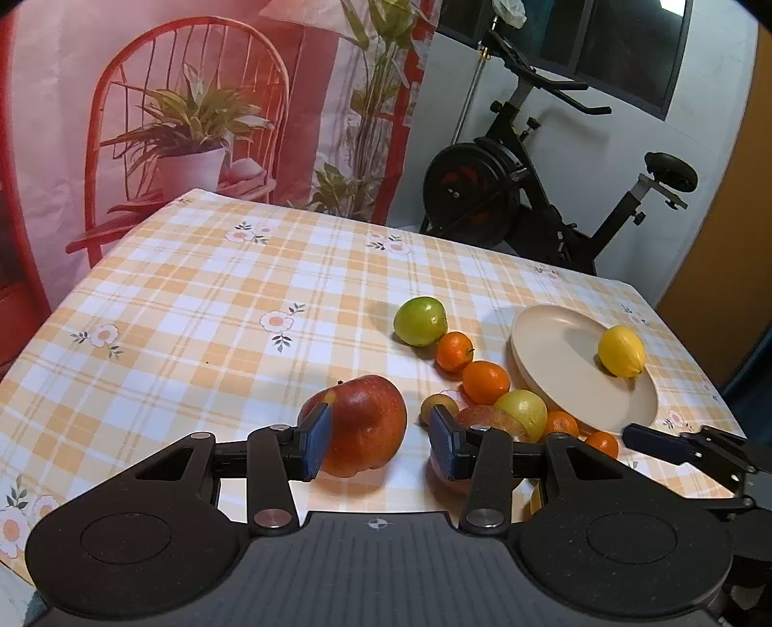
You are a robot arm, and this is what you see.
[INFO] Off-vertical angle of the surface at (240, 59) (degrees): 1
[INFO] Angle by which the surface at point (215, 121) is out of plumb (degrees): 1
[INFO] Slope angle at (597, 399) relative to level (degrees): 1
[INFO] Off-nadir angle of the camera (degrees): 54
